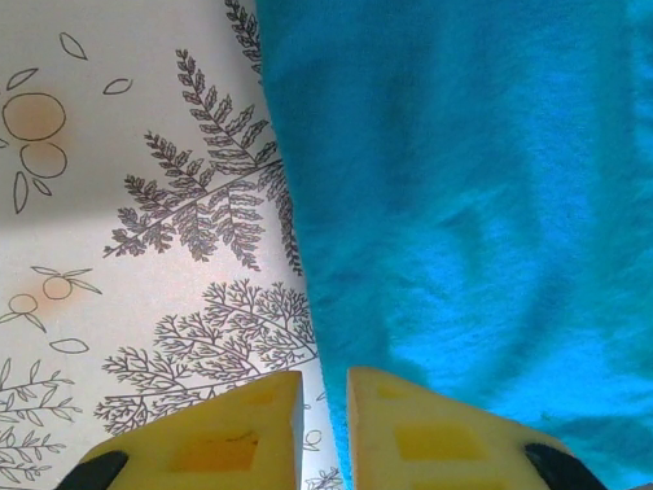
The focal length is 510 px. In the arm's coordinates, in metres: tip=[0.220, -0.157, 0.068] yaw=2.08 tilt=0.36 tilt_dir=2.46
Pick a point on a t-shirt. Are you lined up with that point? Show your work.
T-shirt: at (481, 130)
Where the gripper would land: (260, 273)
Error right in the image ≈ 0.056 m
Error up in the image ≈ 0.040 m
Image right, in the arm's axes = (cos(yaw), sin(yaw)) = (cos(2.08), sin(2.08)) = (-0.487, 0.873)
Image up, in the arm's axes = (-sin(yaw), cos(yaw)) = (-0.873, -0.487)
Move = error right × image right + error up × image up = 0.056 × (-0.487, 0.873) + 0.040 × (-0.873, -0.487) = (-0.062, 0.029) m
New position = tip + move = (0.220, -0.157) + (-0.062, 0.029) = (0.158, -0.128) m
Length of the move = √((-0.062)² + 0.029²) = 0.068 m
Lined up (within 0.02 m)? 0.068 ≥ 0.02, so no
